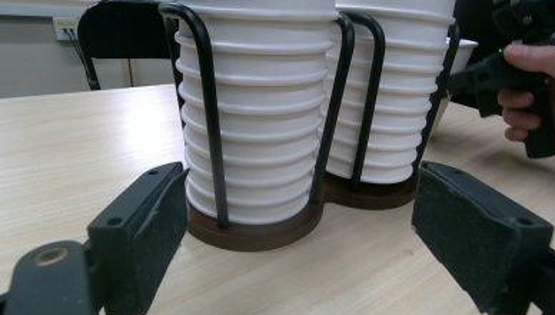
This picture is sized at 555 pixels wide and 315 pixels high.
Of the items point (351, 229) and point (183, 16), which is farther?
point (351, 229)

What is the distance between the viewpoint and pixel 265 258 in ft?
0.597

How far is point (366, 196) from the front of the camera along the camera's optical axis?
0.749 ft

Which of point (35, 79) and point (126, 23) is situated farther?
point (35, 79)

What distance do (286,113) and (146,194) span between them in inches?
3.77

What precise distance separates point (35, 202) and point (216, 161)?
146 millimetres

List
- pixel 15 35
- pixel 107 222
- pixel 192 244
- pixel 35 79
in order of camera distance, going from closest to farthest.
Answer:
pixel 107 222 → pixel 192 244 → pixel 15 35 → pixel 35 79

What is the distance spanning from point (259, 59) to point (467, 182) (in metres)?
0.099

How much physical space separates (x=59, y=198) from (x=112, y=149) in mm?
81

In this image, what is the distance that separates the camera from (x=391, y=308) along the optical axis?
0.158 metres

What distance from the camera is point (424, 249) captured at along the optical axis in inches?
7.80

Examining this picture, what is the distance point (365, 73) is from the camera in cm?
20.1

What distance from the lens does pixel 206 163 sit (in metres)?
0.177

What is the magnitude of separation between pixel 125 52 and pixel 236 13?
96.0 cm

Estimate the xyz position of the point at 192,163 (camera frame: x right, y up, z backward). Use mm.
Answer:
(-52, -4, -187)

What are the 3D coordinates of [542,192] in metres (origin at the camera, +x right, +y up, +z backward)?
(0.231, -0.031, -0.275)

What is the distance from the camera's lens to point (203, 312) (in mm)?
147

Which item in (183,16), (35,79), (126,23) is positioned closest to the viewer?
(183,16)

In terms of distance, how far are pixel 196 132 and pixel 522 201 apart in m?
0.267

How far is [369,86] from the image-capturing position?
19.8cm

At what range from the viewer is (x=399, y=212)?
233 mm

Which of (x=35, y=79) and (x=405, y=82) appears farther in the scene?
(x=35, y=79)

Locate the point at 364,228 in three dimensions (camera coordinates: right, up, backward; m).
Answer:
(0.059, -0.048, -0.213)
